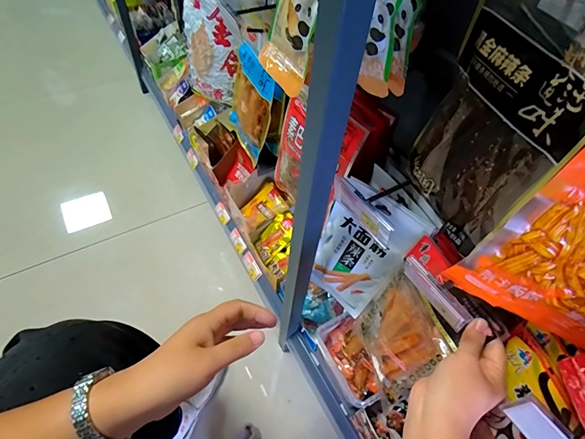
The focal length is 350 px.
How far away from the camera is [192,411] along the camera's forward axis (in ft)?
2.32

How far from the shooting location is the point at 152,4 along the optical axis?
1.39 metres

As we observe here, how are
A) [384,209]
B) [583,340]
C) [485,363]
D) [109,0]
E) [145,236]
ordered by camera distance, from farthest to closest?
[109,0] > [145,236] > [384,209] > [485,363] > [583,340]

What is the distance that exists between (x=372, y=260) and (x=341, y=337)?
0.847 ft

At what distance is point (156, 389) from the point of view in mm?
290

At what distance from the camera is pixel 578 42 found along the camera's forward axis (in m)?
0.23

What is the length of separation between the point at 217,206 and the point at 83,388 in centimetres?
70.4

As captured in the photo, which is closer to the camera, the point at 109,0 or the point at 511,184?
the point at 511,184

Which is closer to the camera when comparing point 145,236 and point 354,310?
point 354,310

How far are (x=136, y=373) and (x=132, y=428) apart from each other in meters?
0.05

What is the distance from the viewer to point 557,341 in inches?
14.68

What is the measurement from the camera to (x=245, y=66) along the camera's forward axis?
25.15 inches

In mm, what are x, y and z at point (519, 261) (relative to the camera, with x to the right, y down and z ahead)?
(186, 34, 289)

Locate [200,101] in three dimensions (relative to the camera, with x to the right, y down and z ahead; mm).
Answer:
(-293, -374, 1121)

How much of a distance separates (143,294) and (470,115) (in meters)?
1.16

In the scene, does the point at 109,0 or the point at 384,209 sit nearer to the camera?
the point at 384,209

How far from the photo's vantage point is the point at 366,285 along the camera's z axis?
0.55 metres

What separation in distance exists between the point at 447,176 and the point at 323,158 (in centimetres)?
12.4

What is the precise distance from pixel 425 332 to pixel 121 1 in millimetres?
1458

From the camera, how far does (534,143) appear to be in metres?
0.26

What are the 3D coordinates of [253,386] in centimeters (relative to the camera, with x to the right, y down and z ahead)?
(-9.0, 38.8, 81.8)

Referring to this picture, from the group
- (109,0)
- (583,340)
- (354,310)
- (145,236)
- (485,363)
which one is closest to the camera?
(583,340)

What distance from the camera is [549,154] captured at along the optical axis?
256mm
